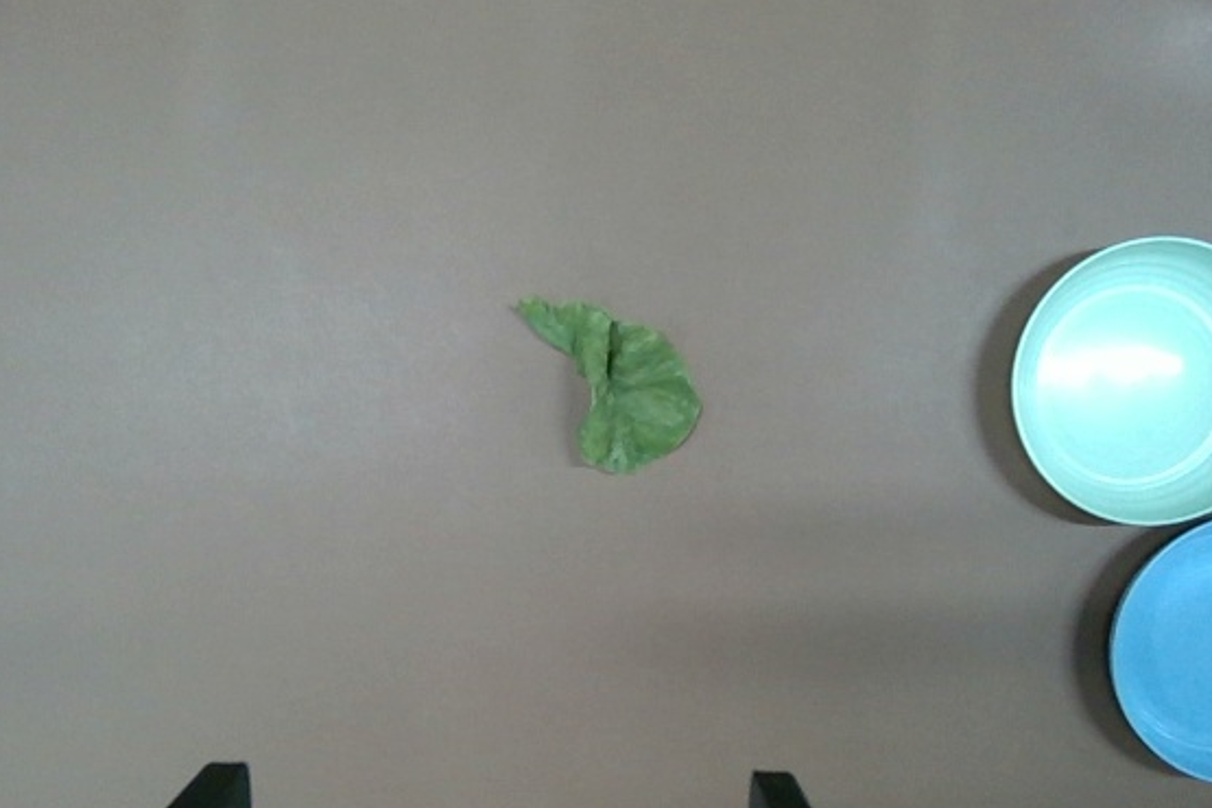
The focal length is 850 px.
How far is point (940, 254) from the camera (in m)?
0.595
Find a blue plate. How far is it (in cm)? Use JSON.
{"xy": [1191, 645], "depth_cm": 60.4}
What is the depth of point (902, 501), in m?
0.608
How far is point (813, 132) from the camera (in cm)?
59.0
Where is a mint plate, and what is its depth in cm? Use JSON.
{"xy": [1138, 381], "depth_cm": 58.7}
